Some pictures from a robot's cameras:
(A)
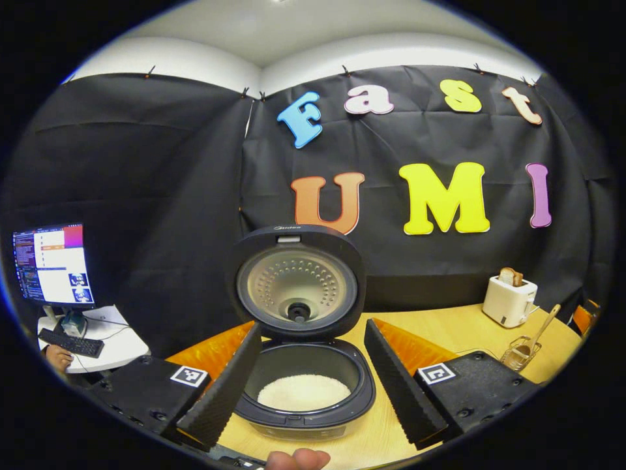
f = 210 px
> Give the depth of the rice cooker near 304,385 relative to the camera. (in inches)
roughly 11.5 in
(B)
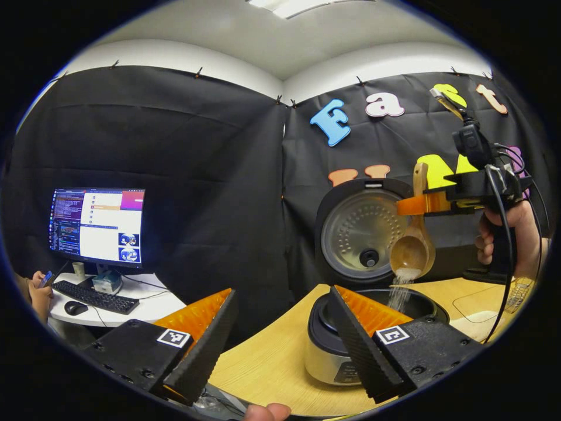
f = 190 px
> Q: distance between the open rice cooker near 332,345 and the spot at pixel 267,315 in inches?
roughly 36.2 in
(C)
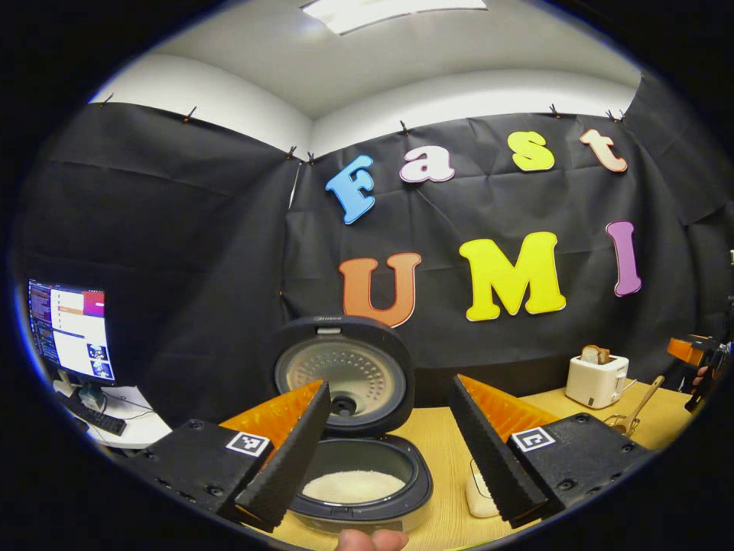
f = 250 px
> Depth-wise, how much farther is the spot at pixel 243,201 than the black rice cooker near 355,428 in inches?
roughly 23.6 in
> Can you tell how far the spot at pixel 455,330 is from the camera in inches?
roughly 28.8 in
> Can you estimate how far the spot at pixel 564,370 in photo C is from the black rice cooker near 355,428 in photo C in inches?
roughly 27.9 in
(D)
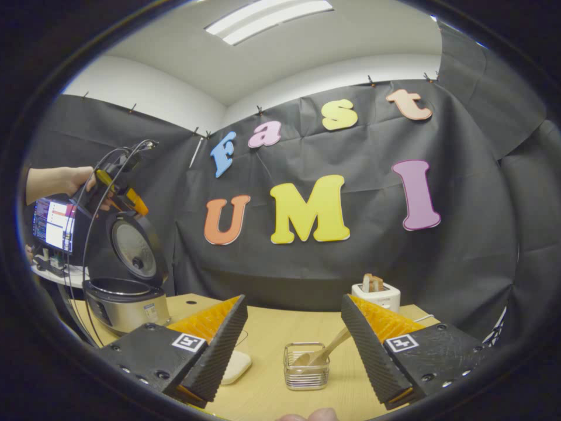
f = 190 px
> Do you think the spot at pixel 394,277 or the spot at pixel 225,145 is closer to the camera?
the spot at pixel 394,277
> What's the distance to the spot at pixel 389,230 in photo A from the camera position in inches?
roughly 28.9 in
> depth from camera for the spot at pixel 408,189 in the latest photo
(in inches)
roughly 23.9 in
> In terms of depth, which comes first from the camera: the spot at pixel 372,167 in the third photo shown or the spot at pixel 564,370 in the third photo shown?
the spot at pixel 564,370 in the third photo shown
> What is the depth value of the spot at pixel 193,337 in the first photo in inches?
roughly 30.6 in
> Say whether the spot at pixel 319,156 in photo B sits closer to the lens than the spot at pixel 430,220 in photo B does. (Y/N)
N
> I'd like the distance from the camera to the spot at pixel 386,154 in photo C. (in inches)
roughly 39.1 in
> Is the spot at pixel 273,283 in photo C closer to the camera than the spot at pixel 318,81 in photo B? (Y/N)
Y
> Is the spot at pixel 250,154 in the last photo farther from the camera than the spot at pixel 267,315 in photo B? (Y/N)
Y
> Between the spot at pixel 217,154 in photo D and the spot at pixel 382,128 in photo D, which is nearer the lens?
the spot at pixel 382,128 in photo D
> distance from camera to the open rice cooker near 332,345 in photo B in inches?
roughly 6.8 in
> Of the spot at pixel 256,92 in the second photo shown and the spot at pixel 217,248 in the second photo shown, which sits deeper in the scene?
the spot at pixel 256,92 in the second photo shown
